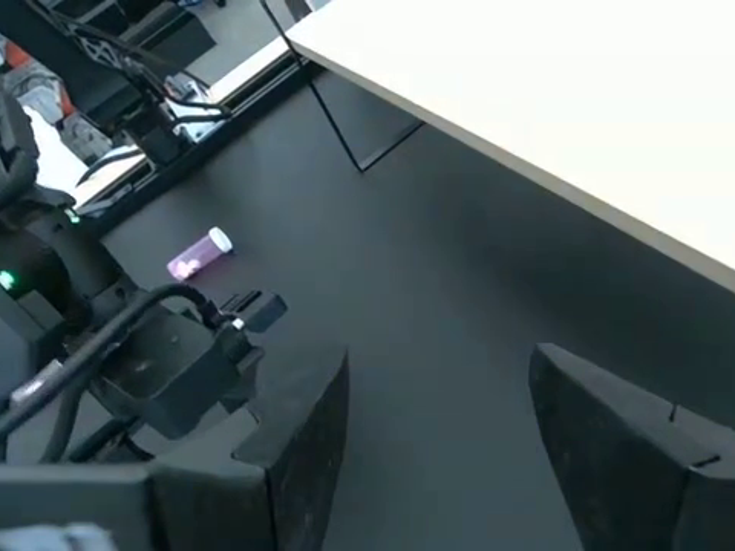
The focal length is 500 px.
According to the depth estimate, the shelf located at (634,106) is 20 cm from the camera.
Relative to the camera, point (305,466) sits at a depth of 7 cm.
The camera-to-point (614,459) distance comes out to 7 cm.
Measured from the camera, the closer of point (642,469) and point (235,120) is point (642,469).
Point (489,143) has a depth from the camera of 23 cm.
